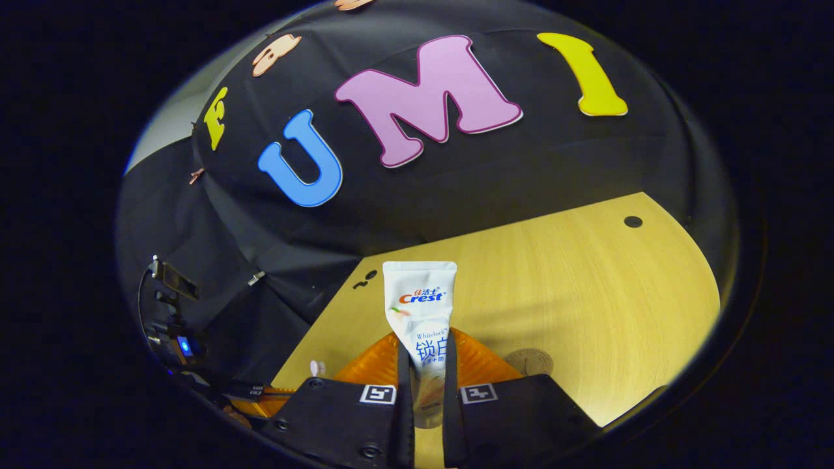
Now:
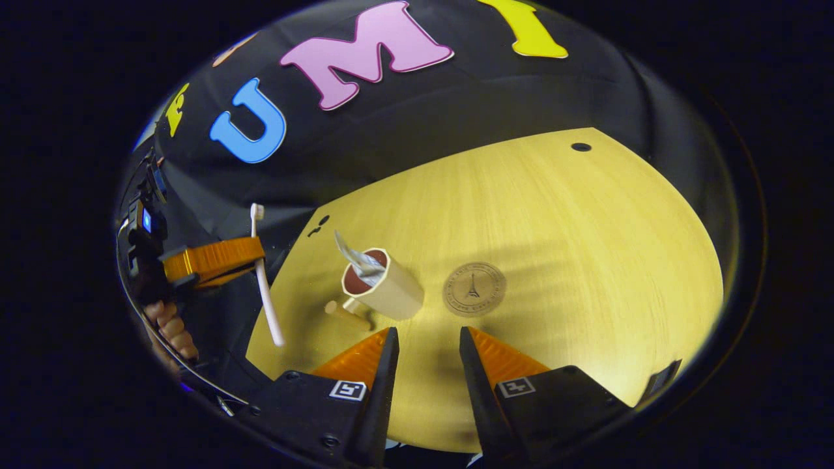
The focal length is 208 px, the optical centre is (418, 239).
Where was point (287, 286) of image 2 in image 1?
[323, 336]
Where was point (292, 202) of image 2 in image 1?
[338, 249]
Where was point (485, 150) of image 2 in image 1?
[540, 221]
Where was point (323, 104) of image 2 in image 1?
[385, 160]
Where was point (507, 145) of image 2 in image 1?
[561, 216]
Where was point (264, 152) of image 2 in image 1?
[318, 198]
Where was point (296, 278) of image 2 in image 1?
[334, 329]
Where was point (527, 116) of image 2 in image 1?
[583, 185]
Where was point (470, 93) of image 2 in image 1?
[533, 161]
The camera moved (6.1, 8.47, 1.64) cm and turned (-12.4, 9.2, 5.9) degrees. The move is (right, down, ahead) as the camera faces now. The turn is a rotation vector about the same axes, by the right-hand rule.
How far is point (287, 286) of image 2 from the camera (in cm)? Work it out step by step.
Match in image 1: (323, 336)
Lens distortion: too large to triangulate
Depth by eye ≈ 57.0 cm
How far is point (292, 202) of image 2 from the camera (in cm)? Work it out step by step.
Match in image 1: (338, 249)
Lens distortion: too large to triangulate
Depth by eye ≈ 73.6 cm
